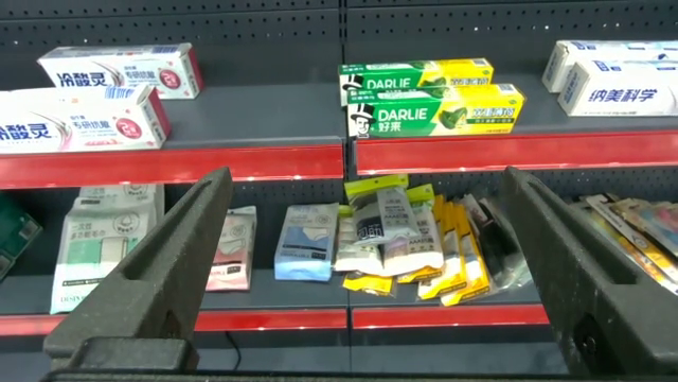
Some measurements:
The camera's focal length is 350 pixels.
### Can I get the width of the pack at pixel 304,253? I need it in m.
0.121 metres

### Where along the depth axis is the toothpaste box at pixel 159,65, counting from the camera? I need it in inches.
18.2 inches

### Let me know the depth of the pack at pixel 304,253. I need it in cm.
74.9 centimetres

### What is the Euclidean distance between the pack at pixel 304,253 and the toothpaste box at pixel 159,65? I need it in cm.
44.4 centimetres

